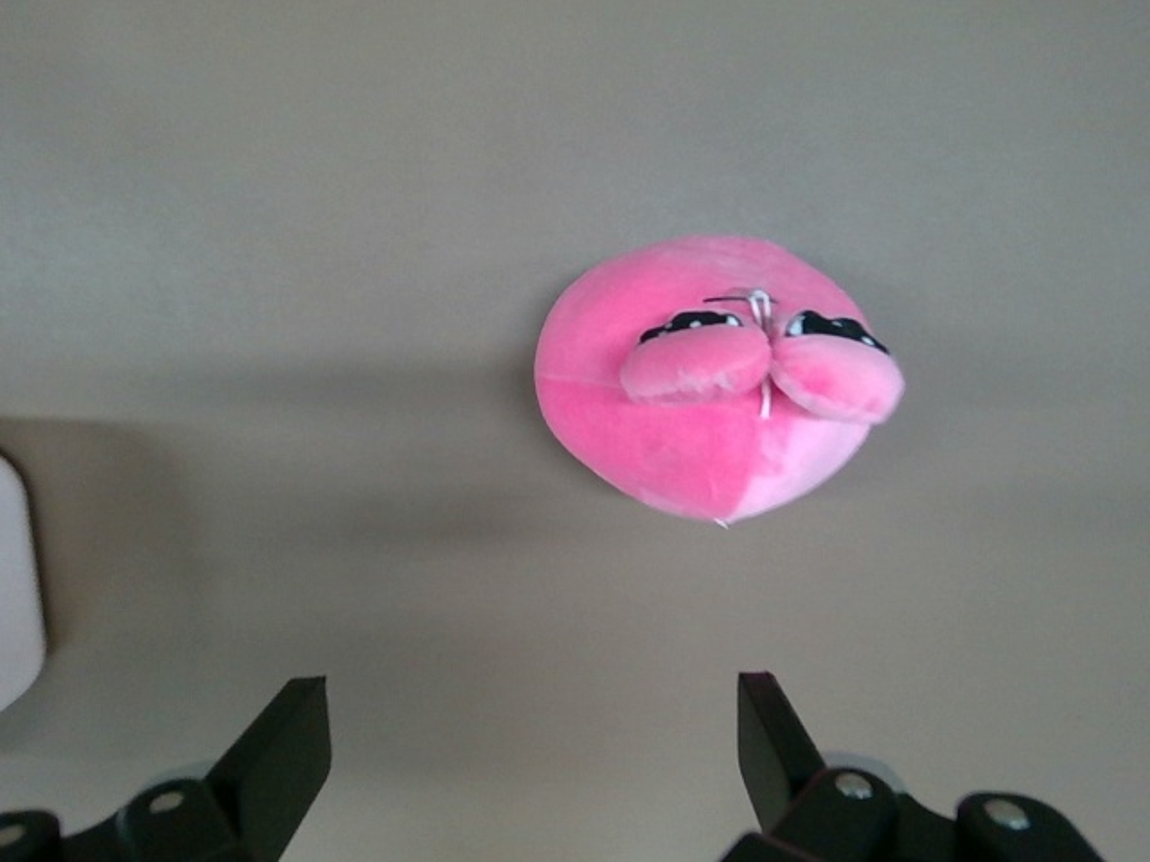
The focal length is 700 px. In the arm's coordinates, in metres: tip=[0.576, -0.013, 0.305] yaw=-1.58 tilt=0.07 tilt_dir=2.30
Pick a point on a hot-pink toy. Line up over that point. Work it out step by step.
Hot-pink toy: at (712, 376)
Where the gripper would land: (582, 448)
Gap right in the picture ≈ 0.057 m
Gap up in the picture ≈ 0.064 m
Picture right, in the arm's axes = (cos(yaw), sin(yaw)) = (cos(-1.58), sin(-1.58)) = (-0.009, -1.000)
Picture up, in the arm's axes = (-sin(yaw), cos(yaw)) = (1.000, -0.009)
Move = gap right × picture right + gap up × picture up = 0.057 × (-0.009, -1.000) + 0.064 × (1.000, -0.009) = (0.063, -0.058) m
Goal = tip + move = (0.576, -0.013) + (0.063, -0.058) = (0.639, -0.071) m
Length of the move = √(0.063² + (-0.058)²) = 0.086 m
Already lined up (within 0.02 m)? 0.086 ≥ 0.02, so no
